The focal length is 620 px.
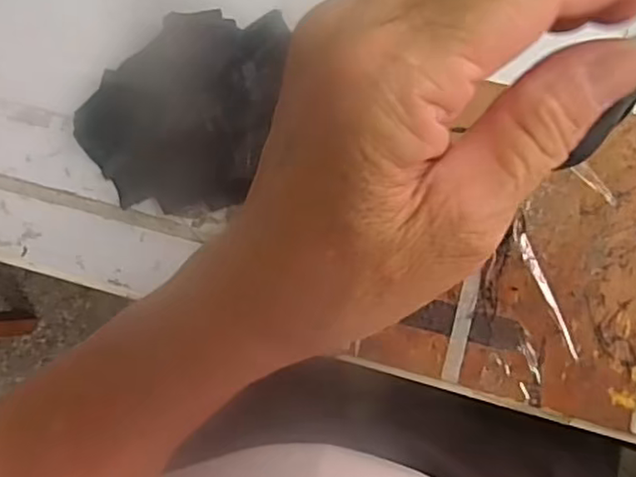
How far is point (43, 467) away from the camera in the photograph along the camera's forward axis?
206 mm

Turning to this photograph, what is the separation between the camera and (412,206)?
0.434 feet

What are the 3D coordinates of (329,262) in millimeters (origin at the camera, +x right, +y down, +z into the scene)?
(2, 5, 135)

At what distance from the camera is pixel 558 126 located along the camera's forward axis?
0.431 ft

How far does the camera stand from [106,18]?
0.389 meters

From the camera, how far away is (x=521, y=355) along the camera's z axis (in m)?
0.362

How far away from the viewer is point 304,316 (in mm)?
144

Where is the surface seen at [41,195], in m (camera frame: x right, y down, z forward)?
(-0.179, -0.029, 0.386)

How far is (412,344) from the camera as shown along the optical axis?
0.362 m

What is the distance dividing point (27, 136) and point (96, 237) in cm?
8.2

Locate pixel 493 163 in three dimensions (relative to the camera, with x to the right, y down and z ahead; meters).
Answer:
(0.036, -0.016, 0.133)

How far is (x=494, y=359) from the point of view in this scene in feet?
1.187

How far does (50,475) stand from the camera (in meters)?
0.209
